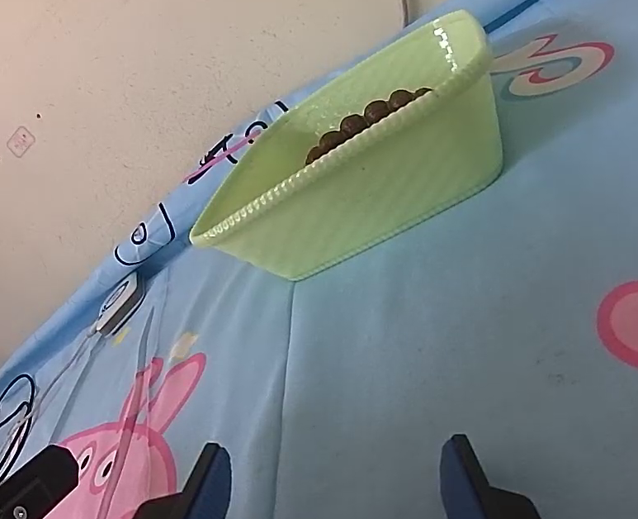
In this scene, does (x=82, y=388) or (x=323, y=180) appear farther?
(x=82, y=388)

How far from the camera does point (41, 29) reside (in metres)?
0.419

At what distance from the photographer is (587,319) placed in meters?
0.131

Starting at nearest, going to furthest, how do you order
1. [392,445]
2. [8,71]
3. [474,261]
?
[392,445] → [474,261] → [8,71]

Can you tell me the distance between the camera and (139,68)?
0.449 meters

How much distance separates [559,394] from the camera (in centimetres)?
12.1

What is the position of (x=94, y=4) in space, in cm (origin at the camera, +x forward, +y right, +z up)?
(41.3, -21.5, 25.3)

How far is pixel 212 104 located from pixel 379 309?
34.2 cm

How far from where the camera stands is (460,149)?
0.202 meters

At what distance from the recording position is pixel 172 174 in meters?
0.508

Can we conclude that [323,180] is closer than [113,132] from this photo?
Yes

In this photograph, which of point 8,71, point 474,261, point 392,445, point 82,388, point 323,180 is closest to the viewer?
point 392,445

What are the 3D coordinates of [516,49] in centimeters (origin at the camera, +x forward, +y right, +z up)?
(32.8, 14.1, 15.7)

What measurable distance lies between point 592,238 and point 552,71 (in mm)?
162

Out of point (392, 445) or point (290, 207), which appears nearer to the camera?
point (392, 445)

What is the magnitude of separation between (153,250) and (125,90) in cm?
16.6

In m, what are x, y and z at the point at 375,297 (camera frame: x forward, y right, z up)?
(0.212, 0.024, -0.016)

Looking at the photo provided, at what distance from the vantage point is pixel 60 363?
1.709 ft

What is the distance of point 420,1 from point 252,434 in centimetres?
39.7

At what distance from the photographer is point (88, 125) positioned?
1.561 feet

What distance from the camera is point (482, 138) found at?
20.3cm

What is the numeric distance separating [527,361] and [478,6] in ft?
1.163

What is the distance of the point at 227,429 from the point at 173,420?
54 millimetres
